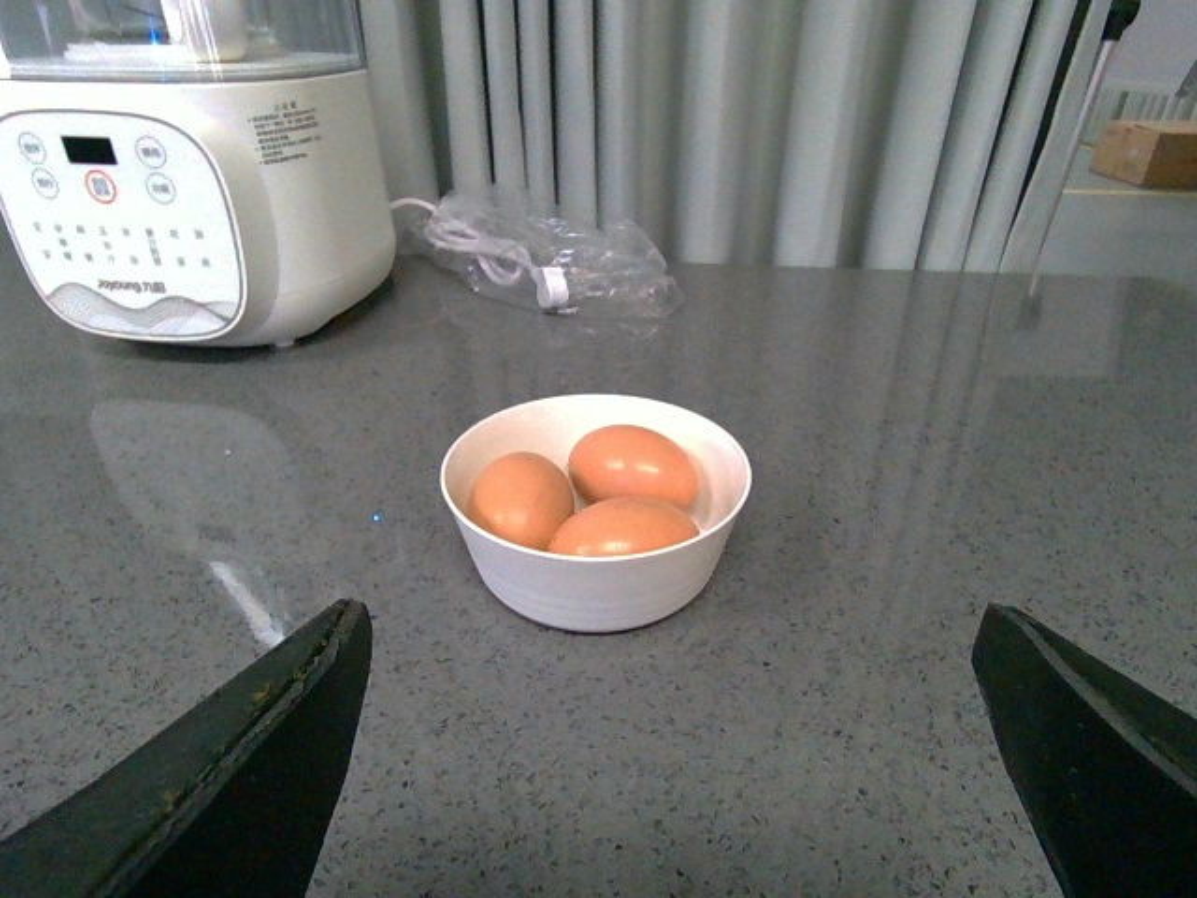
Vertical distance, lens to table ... 7.8 inches
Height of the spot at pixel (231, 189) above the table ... 4.5 inches
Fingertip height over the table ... 5.0 inches
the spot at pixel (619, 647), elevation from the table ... 0.0 inches
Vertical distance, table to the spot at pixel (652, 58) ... 6.6 inches
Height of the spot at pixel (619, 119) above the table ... 4.8 inches
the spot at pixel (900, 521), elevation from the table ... 0.0 inches
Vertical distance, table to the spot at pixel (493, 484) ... 1.6 inches
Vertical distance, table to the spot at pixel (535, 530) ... 1.3 inches
